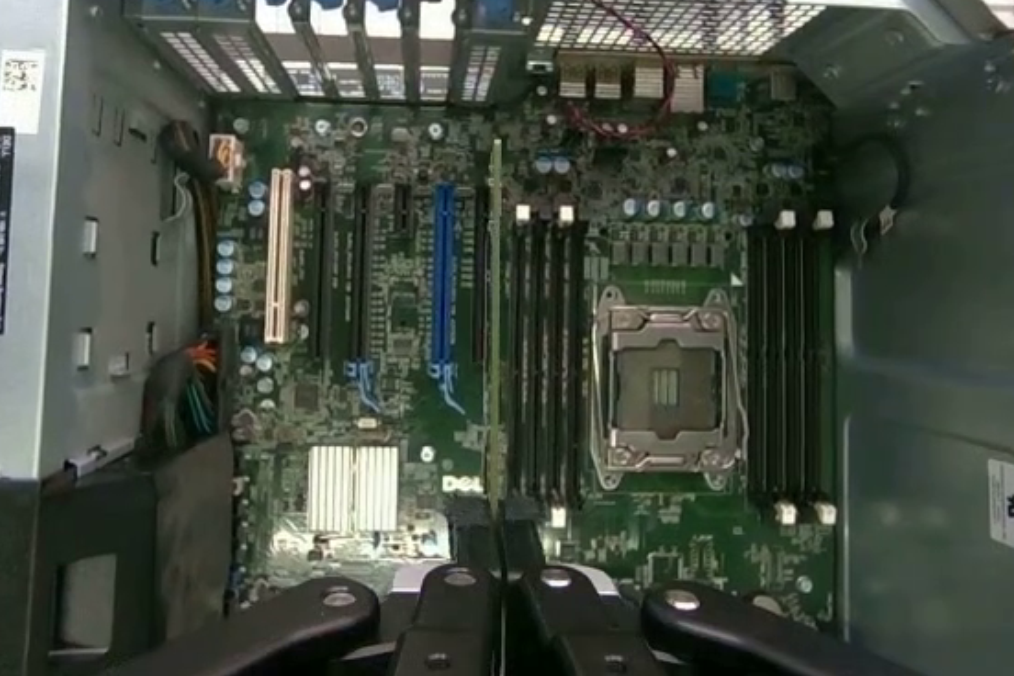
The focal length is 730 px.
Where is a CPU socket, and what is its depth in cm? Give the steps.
Location: (667, 410)
Edges: (668, 307), (668, 471)
Apparent span = 471 - 307 = 164 px
Real span ≈ 8.3 cm
Depth = focal length × real span / apparent span = 730 × 8.3 / 164 = 36.9 cm
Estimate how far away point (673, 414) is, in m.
0.369
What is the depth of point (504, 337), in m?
0.369
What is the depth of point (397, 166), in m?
0.375
